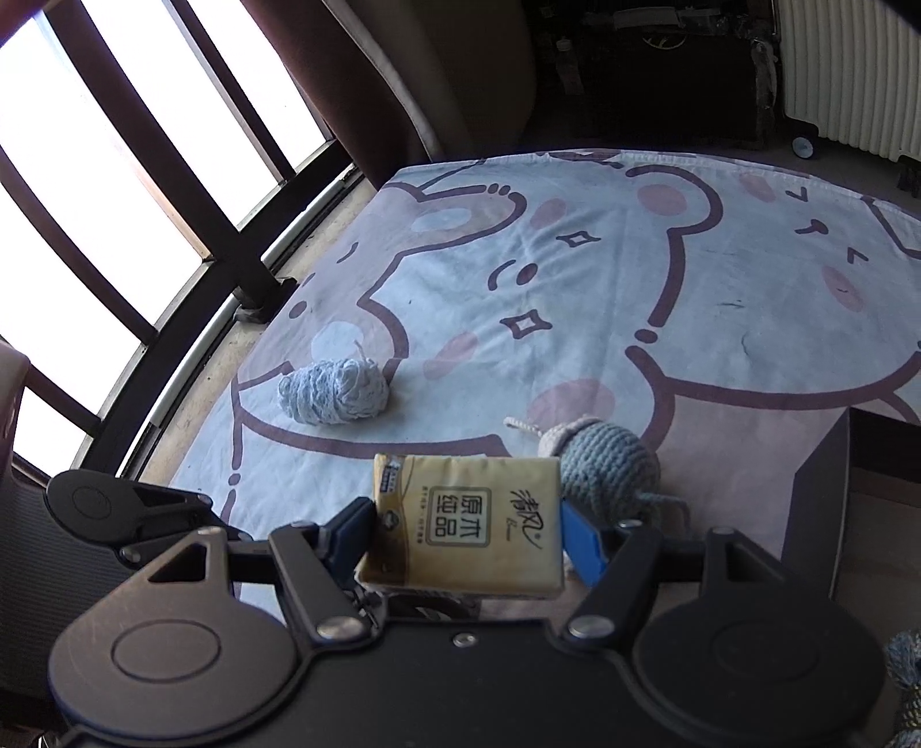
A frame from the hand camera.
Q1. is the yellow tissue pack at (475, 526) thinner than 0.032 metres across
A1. No

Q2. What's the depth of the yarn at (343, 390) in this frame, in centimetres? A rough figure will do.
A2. Roughly 26 centimetres

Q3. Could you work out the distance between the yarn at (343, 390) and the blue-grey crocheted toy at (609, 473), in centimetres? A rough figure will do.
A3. Roughly 17 centimetres

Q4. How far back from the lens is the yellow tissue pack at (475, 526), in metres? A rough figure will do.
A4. Roughly 0.13 metres

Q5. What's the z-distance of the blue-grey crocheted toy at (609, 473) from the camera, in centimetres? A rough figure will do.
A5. Roughly 17 centimetres

